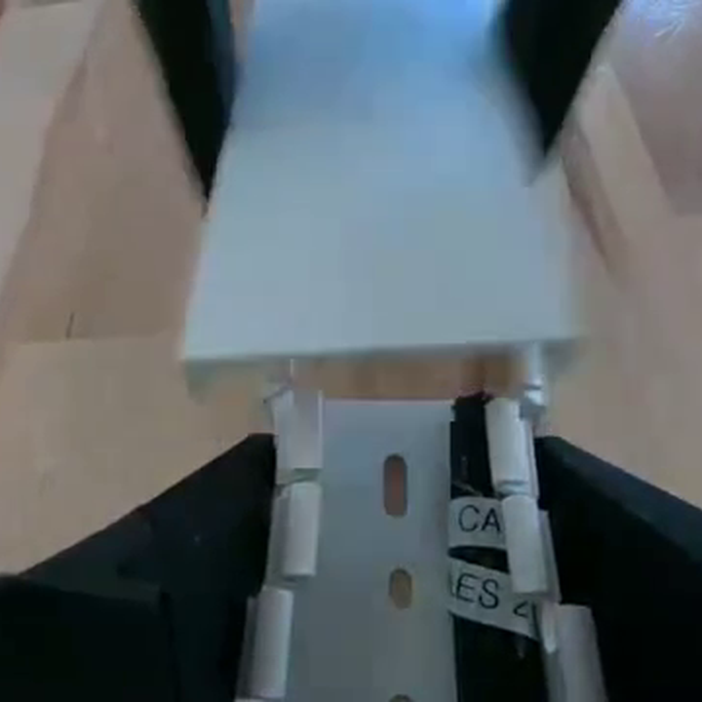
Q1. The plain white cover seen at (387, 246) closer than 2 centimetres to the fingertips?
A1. No.

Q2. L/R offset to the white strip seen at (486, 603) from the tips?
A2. I'd say 12 millimetres to the right.

